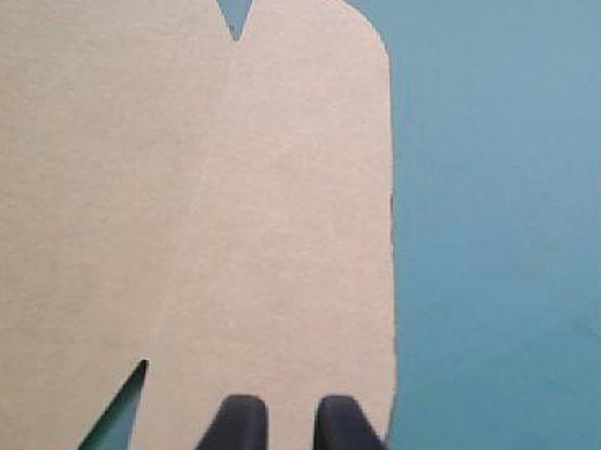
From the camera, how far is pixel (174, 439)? Seen from the camera, pixel (174, 439) lies at a depth of 0.30 metres.
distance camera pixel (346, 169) Pixel (346, 169) appears at a camera distance of 0.44 metres.
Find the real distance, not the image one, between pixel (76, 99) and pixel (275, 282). Measured in 3D, the distance from pixel (76, 99) to pixel (275, 282) is 0.18 metres.
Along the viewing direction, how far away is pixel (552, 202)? From where the picture was taken, pixel (552, 202) is about 0.43 metres away.
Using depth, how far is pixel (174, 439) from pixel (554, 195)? The real-world distance between pixel (174, 439) and pixel (554, 195) is approximately 0.25 metres.
